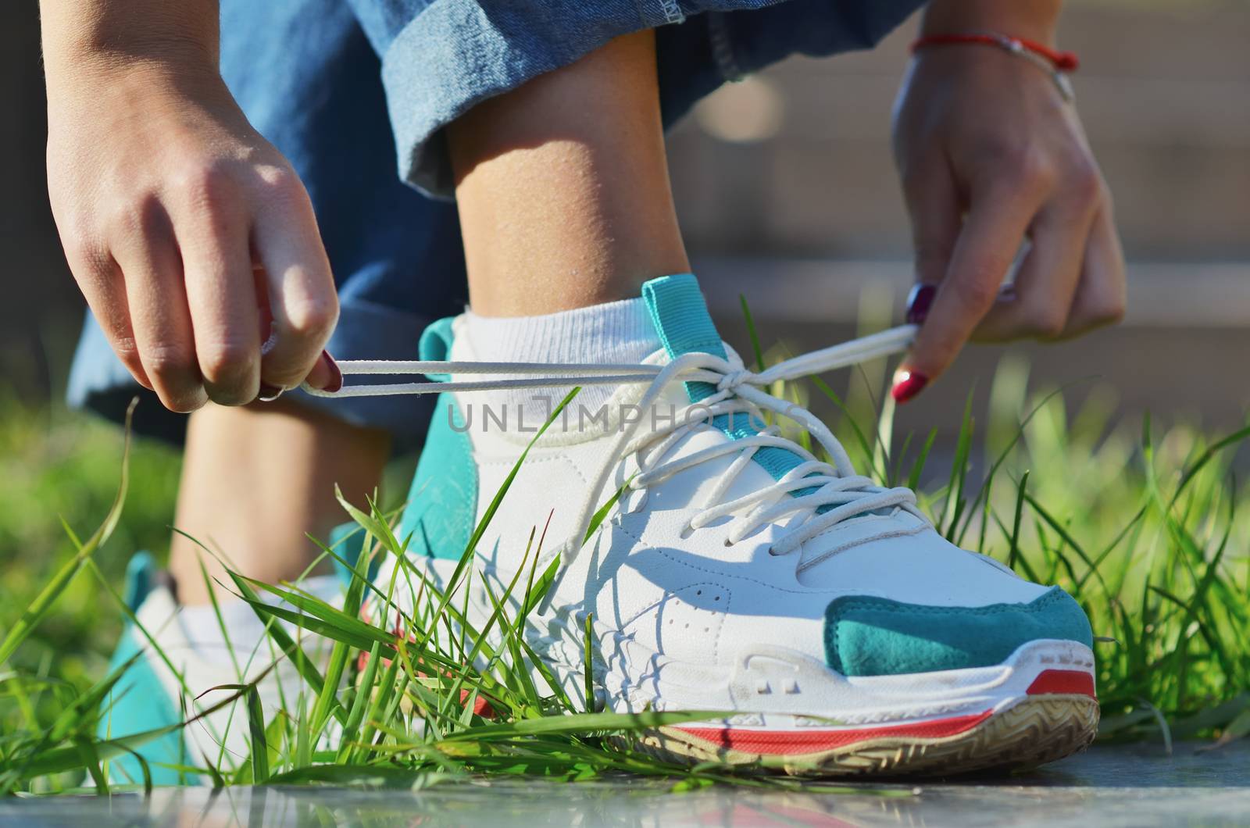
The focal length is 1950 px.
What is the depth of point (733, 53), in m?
0.78
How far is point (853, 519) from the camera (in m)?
0.65
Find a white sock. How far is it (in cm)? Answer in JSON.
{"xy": [562, 347], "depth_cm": 67.6}
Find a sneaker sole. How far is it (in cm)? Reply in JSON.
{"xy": [893, 746], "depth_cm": 59.4}
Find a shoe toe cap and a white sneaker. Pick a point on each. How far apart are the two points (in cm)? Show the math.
Shoe toe cap: pixel (943, 632), depth ≈ 60.0 cm
White sneaker: pixel (744, 565), depth ≈ 63.4 cm
Offset in the image plane ≈ 6.2 cm
Depth offset = 63.4 - 60.0 = 3.4 cm
Distance = √(offset in the image plane² + depth offset²) = √(6.2² + 3.4²) = 7.1 cm
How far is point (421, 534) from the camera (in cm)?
72.3
